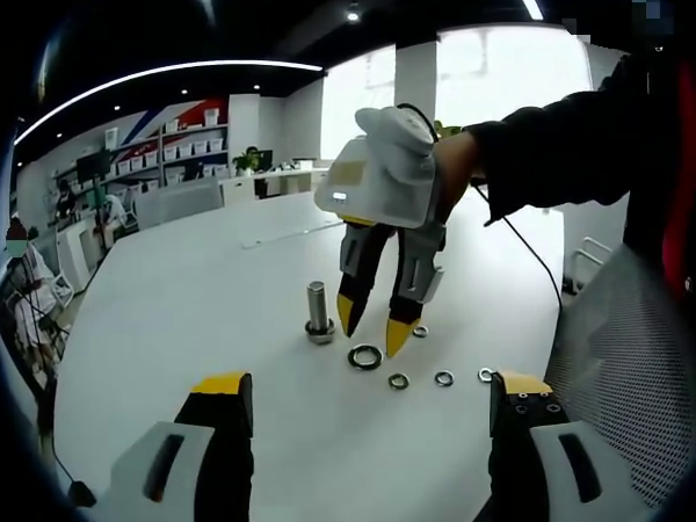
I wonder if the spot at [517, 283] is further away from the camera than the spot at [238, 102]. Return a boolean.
false

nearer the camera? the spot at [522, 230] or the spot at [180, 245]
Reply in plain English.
Of the spot at [522, 230] and the spot at [180, 245], the camera is closer to the spot at [180, 245].

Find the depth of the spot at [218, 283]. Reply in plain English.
The estimated depth of the spot at [218, 283] from the camera is 0.375 meters.

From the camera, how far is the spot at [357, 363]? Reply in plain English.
The spot at [357, 363] lies at roughly 0.226 meters from the camera.

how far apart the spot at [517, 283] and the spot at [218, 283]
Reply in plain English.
As the crow flies, the spot at [517, 283] to the spot at [218, 283] is 0.524 meters.

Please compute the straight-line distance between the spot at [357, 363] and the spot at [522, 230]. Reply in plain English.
A string stretched from the spot at [357, 363] to the spot at [522, 230] would measure 0.786 meters.

